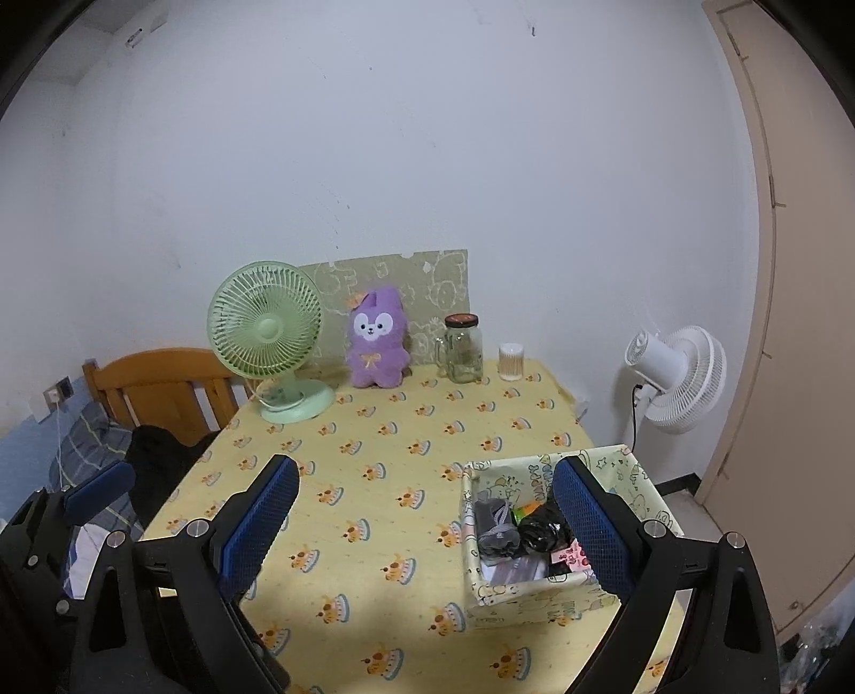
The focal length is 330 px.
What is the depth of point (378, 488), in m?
0.44
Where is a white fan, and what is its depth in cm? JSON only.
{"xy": [684, 367], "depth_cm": 61.8}
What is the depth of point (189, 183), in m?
0.62
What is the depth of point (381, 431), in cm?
57.7
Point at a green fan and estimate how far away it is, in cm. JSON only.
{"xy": [265, 314], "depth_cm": 50.0}
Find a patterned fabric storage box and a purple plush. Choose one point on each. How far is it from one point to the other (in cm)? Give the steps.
Patterned fabric storage box: at (521, 480), depth: about 33.4 cm
Purple plush: at (378, 357), depth: about 70.7 cm
Offset in the image plane: about 25.1 cm
Depth offset = 70.7 - 33.4 = 37.3 cm
Straight-line distance = sqrt(offset in the image plane^2 + depth offset^2) = sqrt(25.1^2 + 37.3^2) = 45.0 cm
